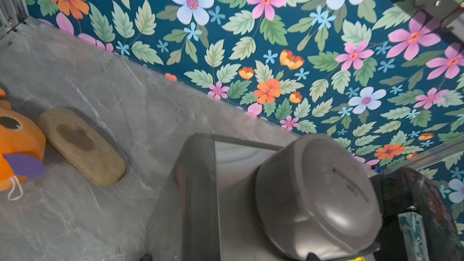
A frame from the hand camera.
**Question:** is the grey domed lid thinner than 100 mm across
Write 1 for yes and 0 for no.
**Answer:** 1

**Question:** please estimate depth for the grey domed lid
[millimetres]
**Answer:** 117

